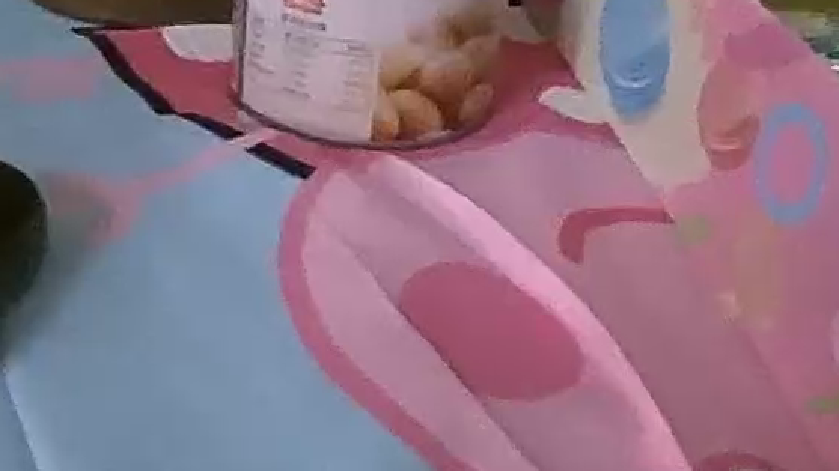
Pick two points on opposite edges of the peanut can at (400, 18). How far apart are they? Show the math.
Real size ≈ 7.7 cm
Endpoints: (234, 16), (505, 20)
Apparent size = √((505 - 234)² + (20 - 16)²) = 271 px
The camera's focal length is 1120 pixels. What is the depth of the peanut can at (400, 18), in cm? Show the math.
Distance = focal length · real size / apparent size = 1120 · 7.7 / 271 = 31.8 cm
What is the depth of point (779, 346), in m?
0.254
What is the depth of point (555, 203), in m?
0.293
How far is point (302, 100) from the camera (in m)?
0.312
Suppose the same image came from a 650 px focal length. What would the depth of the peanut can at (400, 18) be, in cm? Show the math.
Distance = focal length · real size / apparent size = 650 · 7.7 / 271 = 18.5 cm
